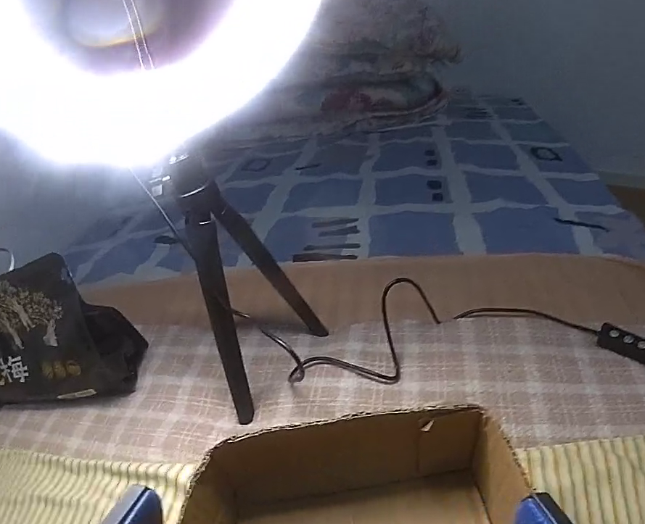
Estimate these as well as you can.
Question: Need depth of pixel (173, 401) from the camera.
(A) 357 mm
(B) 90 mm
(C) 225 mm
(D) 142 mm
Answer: A

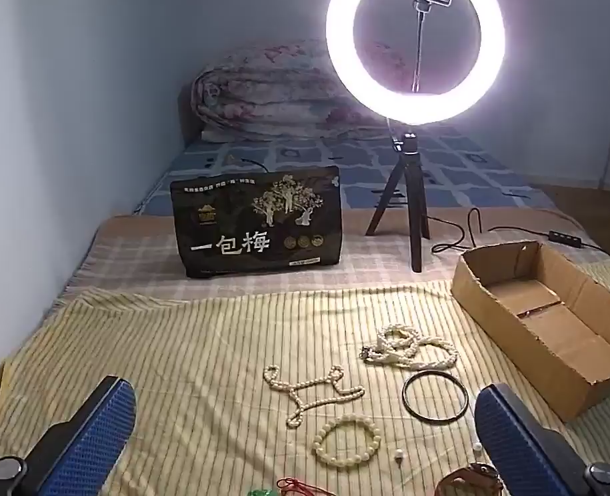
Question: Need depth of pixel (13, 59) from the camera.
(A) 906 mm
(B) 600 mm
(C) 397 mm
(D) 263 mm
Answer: C

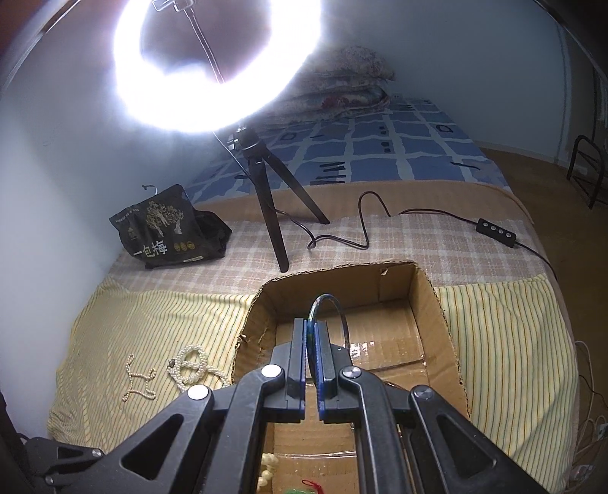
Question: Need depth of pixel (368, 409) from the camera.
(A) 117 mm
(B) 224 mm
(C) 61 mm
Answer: C

